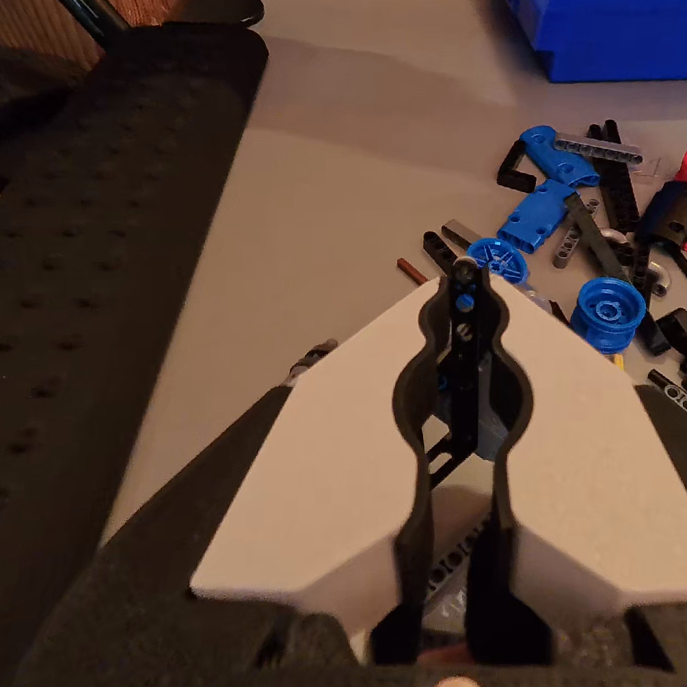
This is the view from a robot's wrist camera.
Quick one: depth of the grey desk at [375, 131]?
Close to 35.4 cm.
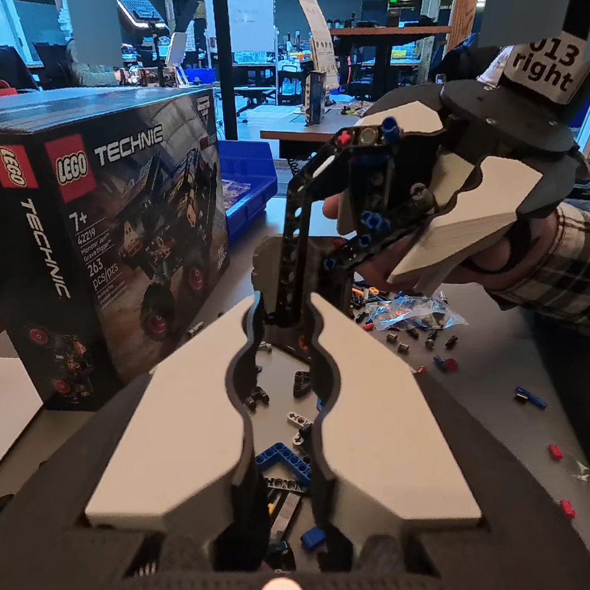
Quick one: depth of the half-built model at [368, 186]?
Close to 14.9 cm.
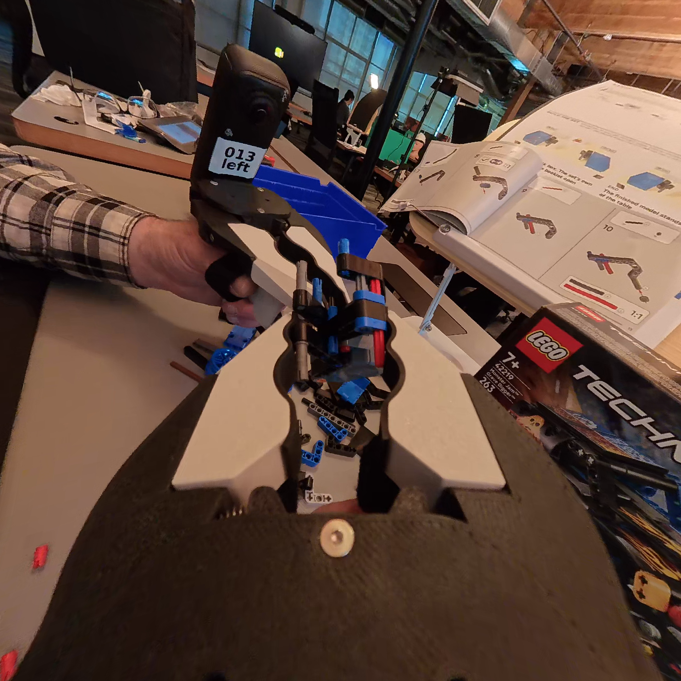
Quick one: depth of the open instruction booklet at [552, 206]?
Close to 32.7 cm.
